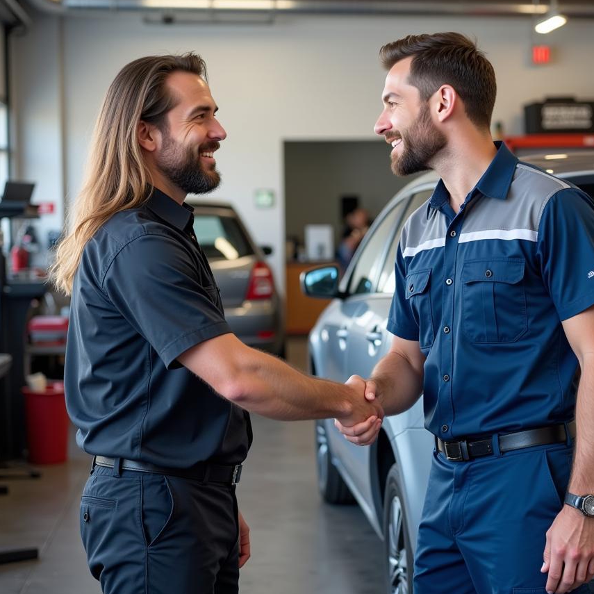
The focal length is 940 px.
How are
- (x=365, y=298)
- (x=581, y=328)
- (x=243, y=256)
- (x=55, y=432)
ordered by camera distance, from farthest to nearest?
(x=243, y=256), (x=55, y=432), (x=365, y=298), (x=581, y=328)

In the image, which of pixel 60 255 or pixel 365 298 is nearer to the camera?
pixel 60 255

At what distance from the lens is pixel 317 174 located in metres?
18.1

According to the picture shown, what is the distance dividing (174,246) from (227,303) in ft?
22.5

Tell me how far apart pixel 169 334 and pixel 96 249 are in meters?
0.26

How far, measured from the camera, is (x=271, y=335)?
8.92m

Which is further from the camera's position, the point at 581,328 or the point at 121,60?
the point at 121,60

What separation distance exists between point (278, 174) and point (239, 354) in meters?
11.5

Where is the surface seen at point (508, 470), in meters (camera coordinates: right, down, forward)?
(0.43, 0.35, 1.91)

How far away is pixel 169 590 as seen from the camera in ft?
6.20

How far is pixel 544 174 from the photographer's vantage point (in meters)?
2.00

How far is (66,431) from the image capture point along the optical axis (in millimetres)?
6666

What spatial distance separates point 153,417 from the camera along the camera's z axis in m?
1.90

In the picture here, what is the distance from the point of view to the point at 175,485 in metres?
1.93

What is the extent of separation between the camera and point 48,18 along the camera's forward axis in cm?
1272

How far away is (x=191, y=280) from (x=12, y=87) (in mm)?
11365

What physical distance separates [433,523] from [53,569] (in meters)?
2.85

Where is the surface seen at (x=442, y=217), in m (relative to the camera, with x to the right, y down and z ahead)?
(0.34, -0.19, 2.17)

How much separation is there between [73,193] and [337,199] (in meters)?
6.41

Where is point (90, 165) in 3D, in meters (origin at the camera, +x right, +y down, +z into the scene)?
(-0.46, -0.29, 2.12)

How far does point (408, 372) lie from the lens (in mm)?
2344

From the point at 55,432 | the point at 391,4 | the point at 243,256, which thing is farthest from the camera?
the point at 391,4

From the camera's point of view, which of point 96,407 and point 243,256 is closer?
point 96,407
